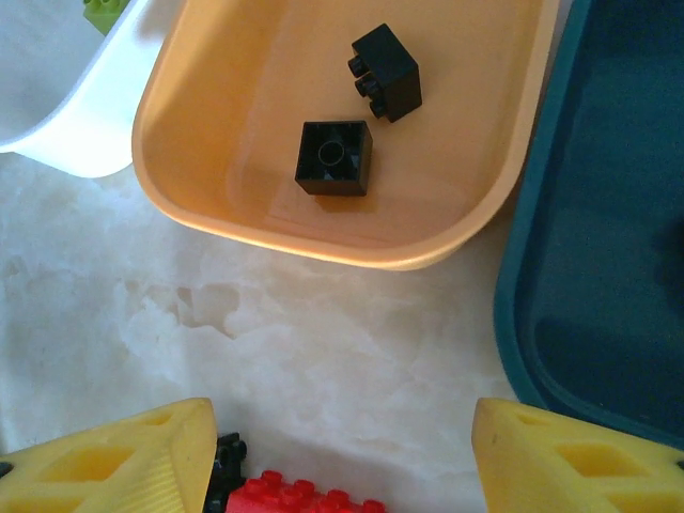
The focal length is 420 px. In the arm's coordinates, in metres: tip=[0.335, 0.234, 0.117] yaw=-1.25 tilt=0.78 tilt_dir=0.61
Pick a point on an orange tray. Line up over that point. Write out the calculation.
Orange tray: at (248, 70)
Spot straight below the gripper: (406, 402)
Gap right in the picture: about -0.078 m
Gap up in the picture: about 0.181 m
Picture right, in the arm's axes = (cos(yaw), sin(yaw)) = (cos(-1.25), sin(-1.25)) = (0.315, -0.949)
Picture up, in the arm's axes = (-sin(yaw), cos(yaw)) = (0.949, 0.315)
Move = gap right * picture right + gap up * picture up = -0.078 * (0.315, -0.949) + 0.181 * (0.949, 0.315) = (0.147, 0.131) m
Target = tip + move = (0.335, 0.234) + (0.147, 0.131) = (0.482, 0.365) m
Length of the move = sqrt(0.147^2 + 0.131^2) = 0.197 m
Lined up before the move (within 0.02 m)? 0.197 >= 0.02, so no
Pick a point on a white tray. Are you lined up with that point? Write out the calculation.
White tray: at (81, 98)
Spot straight below the gripper: (406, 402)
Gap right in the picture: about -0.142 m
Gap up in the picture: about 0.142 m
Picture right, in the arm's axes = (cos(yaw), sin(yaw)) = (cos(-1.25), sin(-1.25)) = (0.315, -0.949)
Picture up, in the arm's axes = (-sin(yaw), cos(yaw)) = (0.949, 0.315)
Move = gap right * picture right + gap up * picture up = -0.142 * (0.315, -0.949) + 0.142 * (0.949, 0.315) = (0.090, 0.179) m
Target = tip + move = (0.335, 0.234) + (0.090, 0.179) = (0.425, 0.413) m
Length of the move = sqrt(0.090^2 + 0.179^2) = 0.200 m
Lined up (within 0.02 m)? 0.200 >= 0.02, so no
